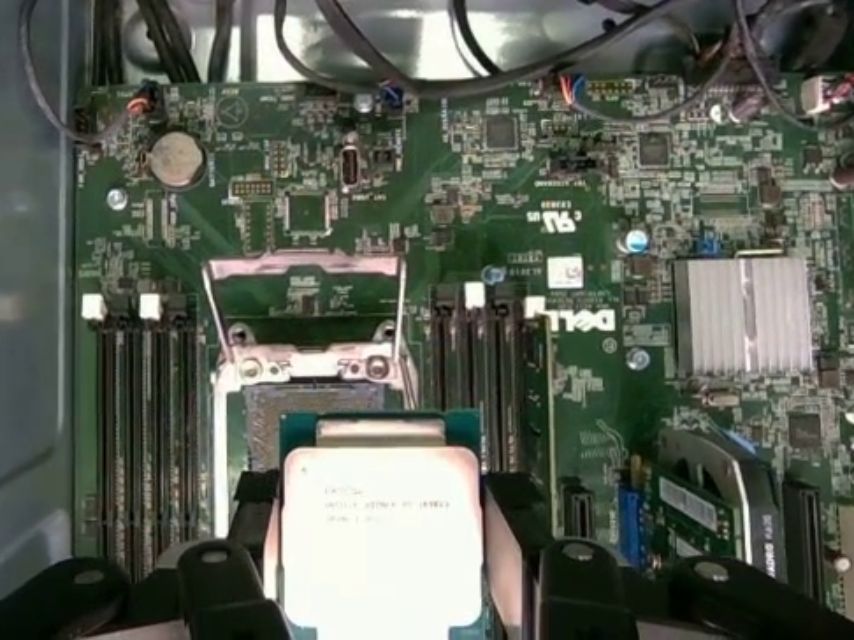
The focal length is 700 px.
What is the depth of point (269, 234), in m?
0.263
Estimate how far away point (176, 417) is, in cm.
25.8
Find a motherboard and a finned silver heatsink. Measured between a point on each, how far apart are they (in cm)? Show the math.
Motherboard: pixel (645, 301), depth ≈ 25.9 cm
Finned silver heatsink: pixel (744, 310), depth ≈ 25.0 cm
Offset in the image plane ≈ 3.2 cm
Depth offset = 25.9 - 25.0 = 0.9 cm
Total distance = sqrt(offset in the image plane^2 + depth offset^2) = sqrt(3.2^2 + 0.9^2) = 3.3 cm
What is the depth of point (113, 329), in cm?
25.4
